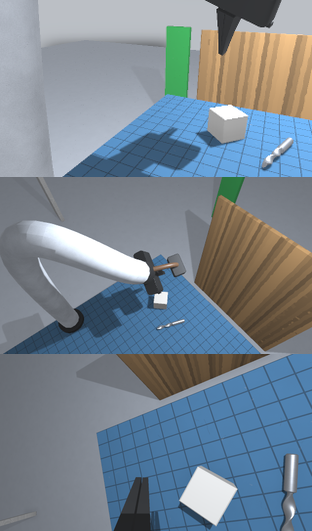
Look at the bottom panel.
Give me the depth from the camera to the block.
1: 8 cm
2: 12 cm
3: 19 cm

3

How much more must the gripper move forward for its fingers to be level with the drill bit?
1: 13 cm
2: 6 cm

2

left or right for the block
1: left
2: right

2

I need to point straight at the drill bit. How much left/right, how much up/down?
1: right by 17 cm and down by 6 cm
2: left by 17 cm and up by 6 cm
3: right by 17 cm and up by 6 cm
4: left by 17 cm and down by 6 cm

1

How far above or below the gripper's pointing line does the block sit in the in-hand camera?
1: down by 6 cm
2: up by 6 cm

1

